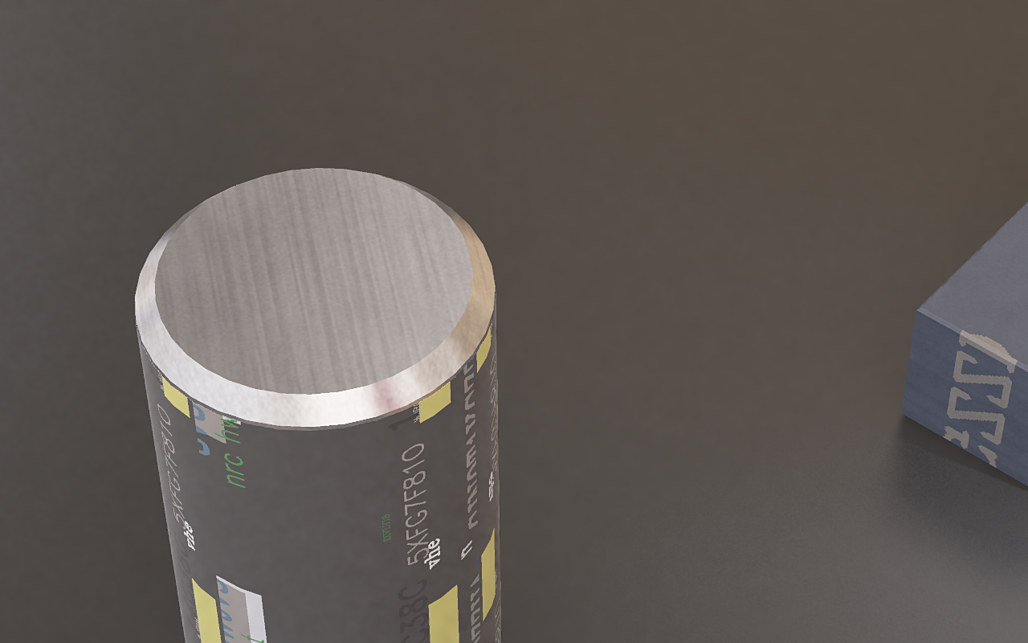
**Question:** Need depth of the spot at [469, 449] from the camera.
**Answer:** 50.1 cm

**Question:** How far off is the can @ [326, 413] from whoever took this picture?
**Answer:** 47.3 cm

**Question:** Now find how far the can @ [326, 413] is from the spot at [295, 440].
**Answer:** 0.8 cm

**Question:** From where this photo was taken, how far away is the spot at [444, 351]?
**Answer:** 48.1 cm

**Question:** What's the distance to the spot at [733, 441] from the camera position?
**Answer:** 62.6 cm

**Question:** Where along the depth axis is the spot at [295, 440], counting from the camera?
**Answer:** 47.5 cm

